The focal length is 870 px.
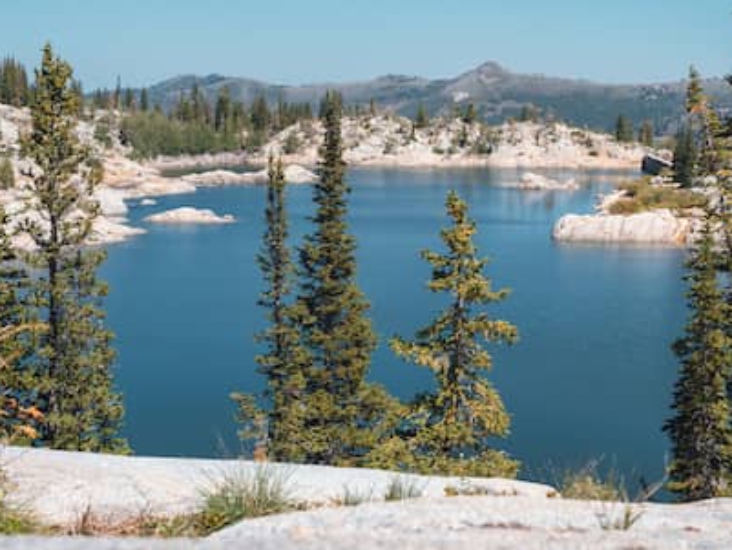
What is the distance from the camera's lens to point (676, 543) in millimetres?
4686

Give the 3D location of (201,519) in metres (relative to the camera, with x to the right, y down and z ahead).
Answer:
(-1.25, 1.86, 6.65)

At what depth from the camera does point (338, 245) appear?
1562 inches

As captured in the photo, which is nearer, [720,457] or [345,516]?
[345,516]

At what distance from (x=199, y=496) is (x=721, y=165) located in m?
17.9

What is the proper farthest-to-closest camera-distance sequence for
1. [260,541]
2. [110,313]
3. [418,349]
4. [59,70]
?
[110,313], [59,70], [418,349], [260,541]

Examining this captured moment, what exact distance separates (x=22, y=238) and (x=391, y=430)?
52412mm

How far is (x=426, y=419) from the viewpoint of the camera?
83.6 ft

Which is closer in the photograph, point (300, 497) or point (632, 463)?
point (300, 497)

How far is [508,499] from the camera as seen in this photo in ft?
20.8

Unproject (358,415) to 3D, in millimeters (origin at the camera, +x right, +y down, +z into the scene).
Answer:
(-300, 6178, 38132)

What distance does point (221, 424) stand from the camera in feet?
145

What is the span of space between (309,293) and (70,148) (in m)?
15.1

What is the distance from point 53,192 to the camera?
33.0 meters

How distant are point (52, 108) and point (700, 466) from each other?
84.5 ft

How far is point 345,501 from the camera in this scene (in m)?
7.00

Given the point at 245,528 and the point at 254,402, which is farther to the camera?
the point at 254,402

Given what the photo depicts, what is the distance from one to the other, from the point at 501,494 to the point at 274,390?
32.2 meters

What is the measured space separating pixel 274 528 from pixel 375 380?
44692mm

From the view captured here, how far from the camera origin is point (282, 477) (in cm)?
758

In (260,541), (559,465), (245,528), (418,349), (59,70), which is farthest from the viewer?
(559,465)

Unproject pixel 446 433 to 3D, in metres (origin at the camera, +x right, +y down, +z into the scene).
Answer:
(2.25, 4.44, 24.13)

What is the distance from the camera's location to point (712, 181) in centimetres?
2147
